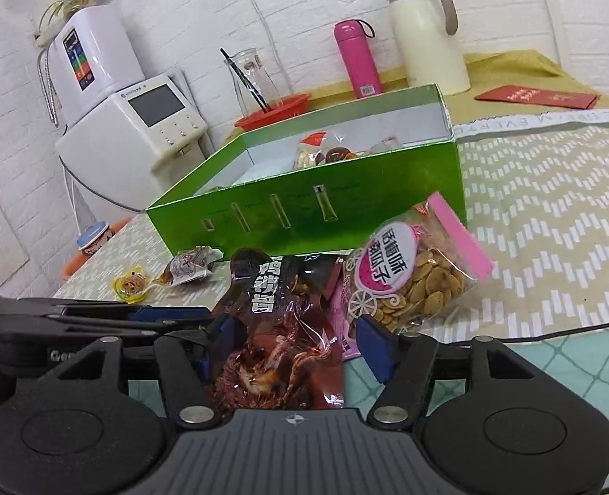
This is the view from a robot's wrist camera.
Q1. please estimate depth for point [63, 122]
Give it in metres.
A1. 0.875 metres

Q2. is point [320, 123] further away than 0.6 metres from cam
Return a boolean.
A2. False

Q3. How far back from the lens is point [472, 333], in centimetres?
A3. 14.6 centimetres

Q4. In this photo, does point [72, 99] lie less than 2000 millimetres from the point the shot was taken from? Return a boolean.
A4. True

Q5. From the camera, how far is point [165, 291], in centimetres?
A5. 29.6 centimetres

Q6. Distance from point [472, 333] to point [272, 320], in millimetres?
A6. 98 millimetres

